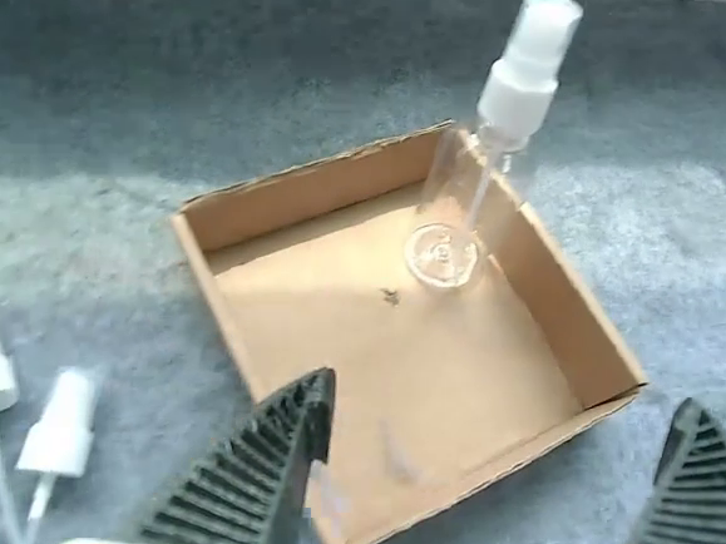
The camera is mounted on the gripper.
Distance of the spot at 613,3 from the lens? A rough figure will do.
43 cm.
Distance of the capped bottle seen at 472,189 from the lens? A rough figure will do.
24 cm.
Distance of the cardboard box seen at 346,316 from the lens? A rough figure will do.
28 cm.
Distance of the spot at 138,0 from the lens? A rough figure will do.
35 cm.
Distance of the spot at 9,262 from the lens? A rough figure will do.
27 cm.
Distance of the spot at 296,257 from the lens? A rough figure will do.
29 cm.
